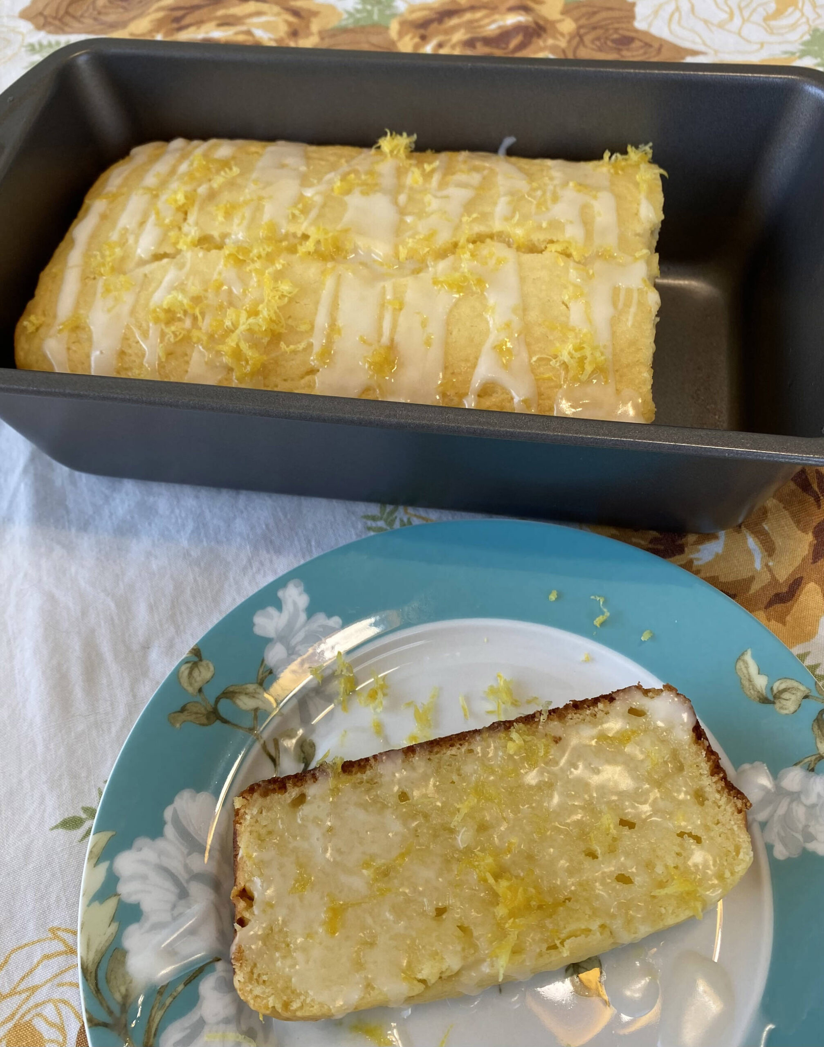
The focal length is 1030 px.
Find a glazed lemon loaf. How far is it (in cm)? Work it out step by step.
Pixel: (361, 275)
Edge pixels: (47, 269), (654, 290)
Size in the image = sqrt((654 - 47)^2 + (290 - 269)^2) = 607 px
Physical size: about 17.0 cm
Depth = focal length * physical size / size in the image = 1030 * 17.0 / 607 = 28.8 cm
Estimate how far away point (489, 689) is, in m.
0.254
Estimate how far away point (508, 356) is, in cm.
27.6
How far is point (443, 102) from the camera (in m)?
0.315
